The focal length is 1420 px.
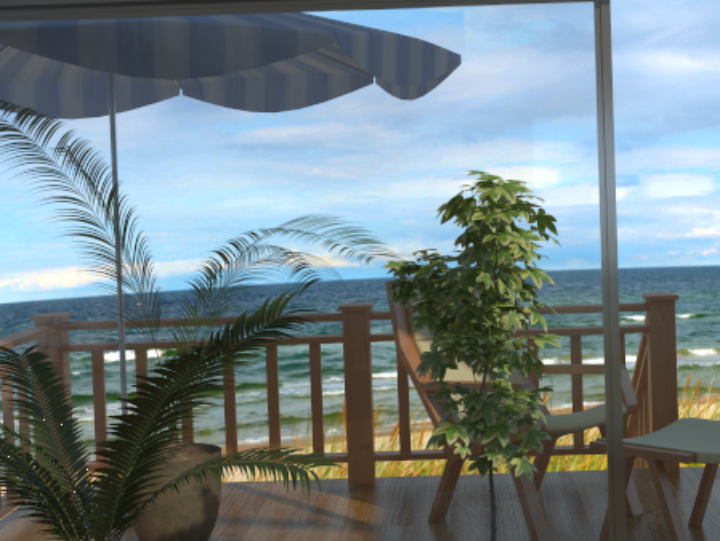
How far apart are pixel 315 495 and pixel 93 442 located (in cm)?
73

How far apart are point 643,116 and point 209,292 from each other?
6.97 metres

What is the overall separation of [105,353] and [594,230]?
1612mm

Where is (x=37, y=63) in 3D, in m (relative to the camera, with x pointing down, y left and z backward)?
(-0.66, 1.02, -4.58)

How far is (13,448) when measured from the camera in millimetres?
3321

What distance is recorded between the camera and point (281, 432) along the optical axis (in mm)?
4605

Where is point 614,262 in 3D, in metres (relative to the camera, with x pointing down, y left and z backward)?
(-0.03, -0.81, -4.47)

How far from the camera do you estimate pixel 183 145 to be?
457 centimetres

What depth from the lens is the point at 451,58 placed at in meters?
4.49

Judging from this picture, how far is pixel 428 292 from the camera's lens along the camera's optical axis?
399 centimetres

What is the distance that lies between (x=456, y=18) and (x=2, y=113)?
1.47m

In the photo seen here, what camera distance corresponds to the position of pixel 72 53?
15.0 ft

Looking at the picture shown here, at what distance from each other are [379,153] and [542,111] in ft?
1.76

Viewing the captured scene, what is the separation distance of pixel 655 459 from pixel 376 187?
1.39 m

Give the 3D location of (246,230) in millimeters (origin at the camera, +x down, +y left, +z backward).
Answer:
(-129, 360, -4570)

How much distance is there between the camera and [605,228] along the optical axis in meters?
4.47

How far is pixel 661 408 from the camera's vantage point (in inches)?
253

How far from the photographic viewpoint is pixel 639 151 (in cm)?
1091
